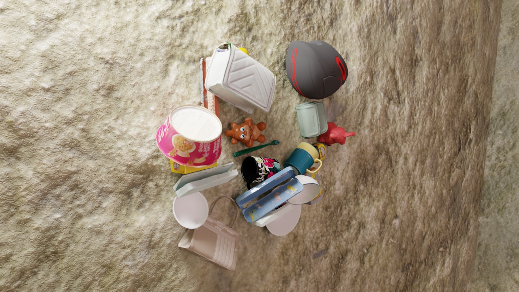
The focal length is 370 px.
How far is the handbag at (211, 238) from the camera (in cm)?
111.5
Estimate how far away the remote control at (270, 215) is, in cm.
119.4
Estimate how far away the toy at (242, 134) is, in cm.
115.2
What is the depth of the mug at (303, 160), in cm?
129.1
